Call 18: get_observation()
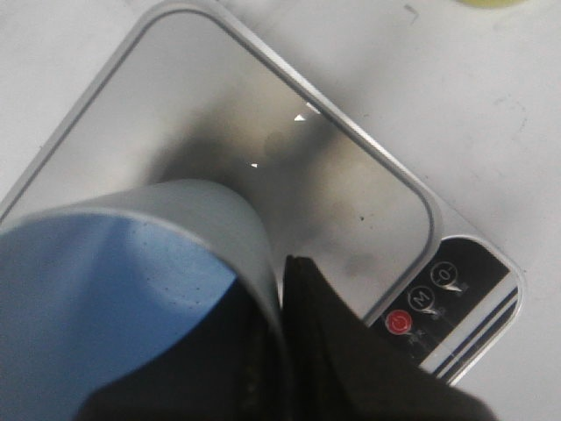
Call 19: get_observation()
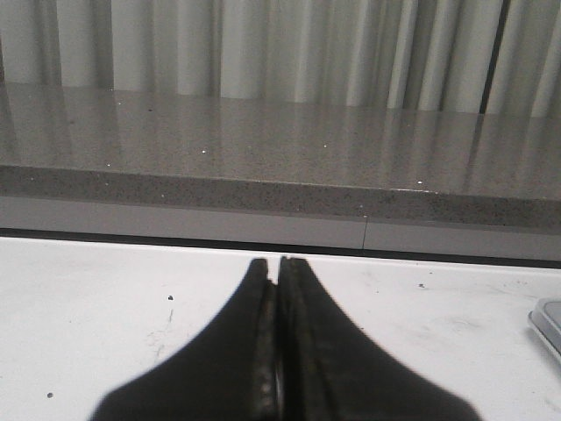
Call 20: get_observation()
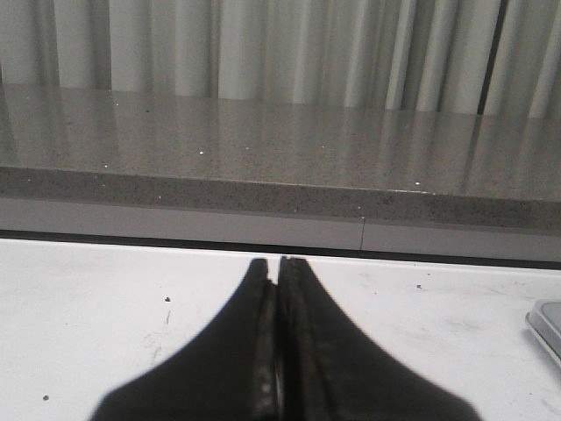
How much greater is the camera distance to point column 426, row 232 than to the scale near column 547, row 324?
163mm more distance.
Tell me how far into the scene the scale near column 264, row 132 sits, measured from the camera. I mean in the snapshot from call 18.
Around 166mm.
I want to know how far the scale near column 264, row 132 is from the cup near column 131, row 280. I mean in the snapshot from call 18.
81mm
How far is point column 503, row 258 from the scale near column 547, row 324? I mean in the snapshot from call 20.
186mm or so.
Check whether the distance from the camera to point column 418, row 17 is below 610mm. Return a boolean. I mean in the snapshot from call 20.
false
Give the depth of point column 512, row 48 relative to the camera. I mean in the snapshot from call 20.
Its depth is about 1068mm.
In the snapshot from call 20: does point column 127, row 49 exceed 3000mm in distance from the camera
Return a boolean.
false
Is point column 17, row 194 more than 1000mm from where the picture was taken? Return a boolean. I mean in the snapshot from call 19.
false
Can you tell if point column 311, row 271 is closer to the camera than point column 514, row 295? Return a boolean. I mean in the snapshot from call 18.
true
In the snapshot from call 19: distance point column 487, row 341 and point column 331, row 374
About 411mm.
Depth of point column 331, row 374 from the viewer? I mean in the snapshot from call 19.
Depth: 65mm.
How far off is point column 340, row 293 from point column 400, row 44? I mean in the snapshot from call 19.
About 795mm apart.
